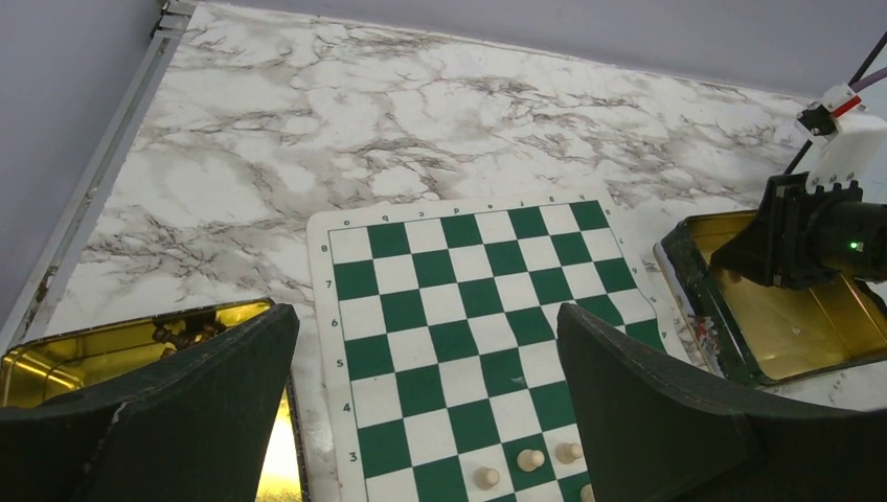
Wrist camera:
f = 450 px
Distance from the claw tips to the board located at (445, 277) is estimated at 11 in.
